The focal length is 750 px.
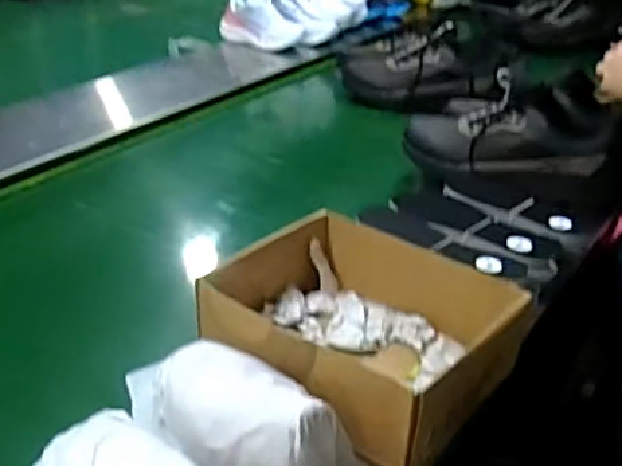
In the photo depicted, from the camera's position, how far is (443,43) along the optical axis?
150.9 centimetres

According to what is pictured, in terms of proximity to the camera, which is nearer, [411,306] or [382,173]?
[411,306]

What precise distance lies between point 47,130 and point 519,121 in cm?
76.1

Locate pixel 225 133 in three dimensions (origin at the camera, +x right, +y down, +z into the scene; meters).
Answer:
(-0.165, -0.190, 1.439)

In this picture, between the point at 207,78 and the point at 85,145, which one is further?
the point at 207,78

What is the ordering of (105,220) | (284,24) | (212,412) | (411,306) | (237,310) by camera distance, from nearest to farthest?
1. (212,412)
2. (237,310)
3. (411,306)
4. (105,220)
5. (284,24)

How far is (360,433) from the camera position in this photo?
0.67m

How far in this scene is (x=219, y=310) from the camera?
71.7cm

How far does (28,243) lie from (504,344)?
0.65m

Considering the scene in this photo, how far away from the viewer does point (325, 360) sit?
66.9 centimetres

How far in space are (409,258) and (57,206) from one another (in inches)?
21.96

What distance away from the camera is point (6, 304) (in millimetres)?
938

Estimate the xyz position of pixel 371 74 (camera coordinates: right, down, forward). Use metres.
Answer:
(0.123, -0.323, 1.546)

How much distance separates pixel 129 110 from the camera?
4.632ft

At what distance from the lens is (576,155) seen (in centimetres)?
110.8

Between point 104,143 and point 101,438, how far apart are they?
827 millimetres

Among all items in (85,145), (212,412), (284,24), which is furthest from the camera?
(284,24)

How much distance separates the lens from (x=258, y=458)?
1.878 ft

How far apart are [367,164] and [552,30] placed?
0.87m

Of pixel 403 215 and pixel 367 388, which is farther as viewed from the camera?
pixel 403 215

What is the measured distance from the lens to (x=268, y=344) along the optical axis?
68.8cm

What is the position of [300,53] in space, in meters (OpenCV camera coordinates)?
(-0.026, -0.421, 1.769)

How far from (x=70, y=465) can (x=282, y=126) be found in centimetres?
131.8
